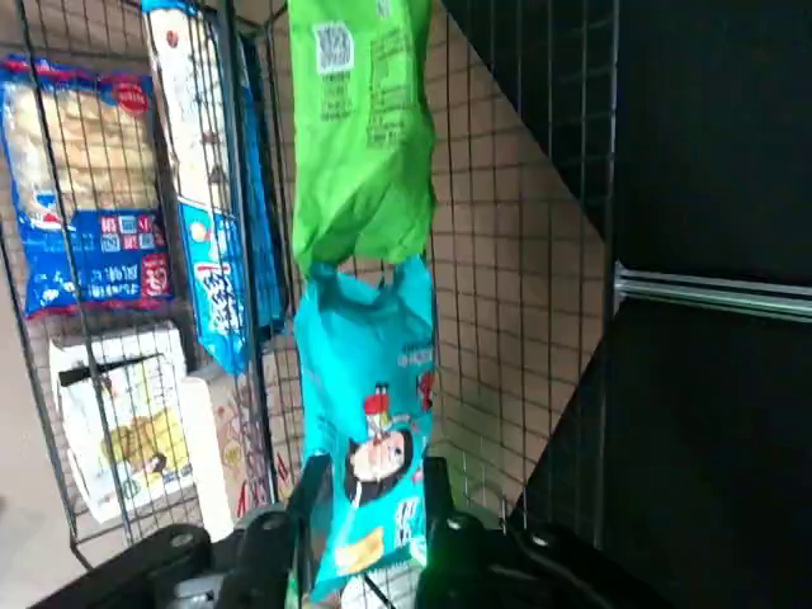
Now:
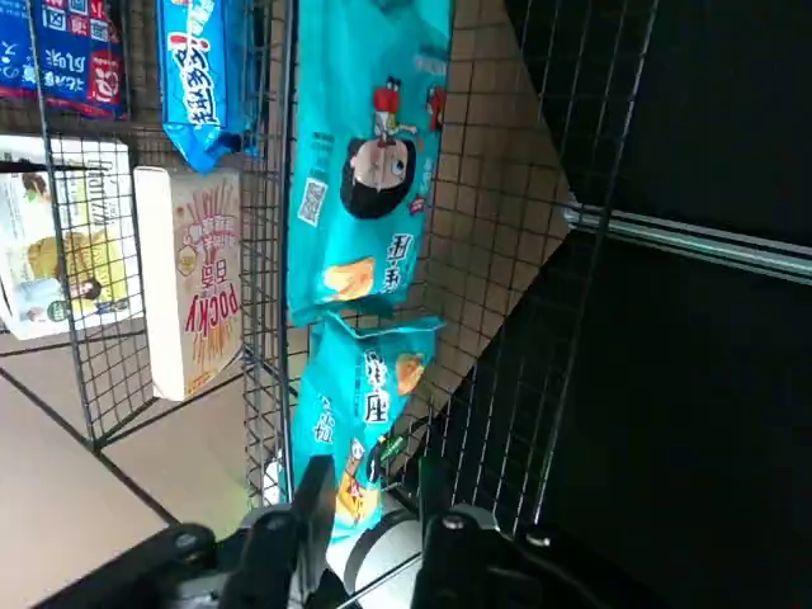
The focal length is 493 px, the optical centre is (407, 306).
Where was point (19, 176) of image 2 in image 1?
[89, 381]
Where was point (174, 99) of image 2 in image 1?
[205, 316]
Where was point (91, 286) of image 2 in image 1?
[158, 460]
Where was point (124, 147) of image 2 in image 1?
[176, 331]
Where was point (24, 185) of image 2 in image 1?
[94, 388]
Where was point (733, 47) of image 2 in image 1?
[752, 122]
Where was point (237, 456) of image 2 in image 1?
hidden
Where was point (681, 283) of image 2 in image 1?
[754, 347]
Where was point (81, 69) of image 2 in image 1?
[135, 275]
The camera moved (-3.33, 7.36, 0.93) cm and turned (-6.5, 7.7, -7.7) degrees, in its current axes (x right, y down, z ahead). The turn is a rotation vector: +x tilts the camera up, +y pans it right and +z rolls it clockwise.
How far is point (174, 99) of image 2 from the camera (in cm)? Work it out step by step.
In image 1: (205, 316)
Lens distortion: small
Corrected for the turn = (205, 316) rotated by (6.5, -7.7, 7.7) degrees = (125, 225)
Parallax in y = 225 - 99 = 126 px
Pixels from centre = 225 - 306 = -81 px
Depth = (focal length * move down - pixels from centre * move ahead) / parallax = (493 * 7.36 - (-81) * 0.93) / 126 = (3628.48 - (-75.33)) / 126 = 3703.81 / 126 = 29.4 cm
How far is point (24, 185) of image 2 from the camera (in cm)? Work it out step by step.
In image 1: (94, 388)
Lens distortion: small
Corrected for the turn = (94, 388) rotated by (6.5, -7.7, 7.7) degrees = (-10, 286)
Parallax in y = 286 - 185 = 101 px
Pixels from centre = 286 - 306 = -20 px
Depth = (focal length * move down - pixels from centre * move ahead) / parallax = (493 * 7.36 - (-20) * 0.93) / 101 = (3628.48 - (-18.6)) / 101 = 3647.08 / 101 = 36.1 cm
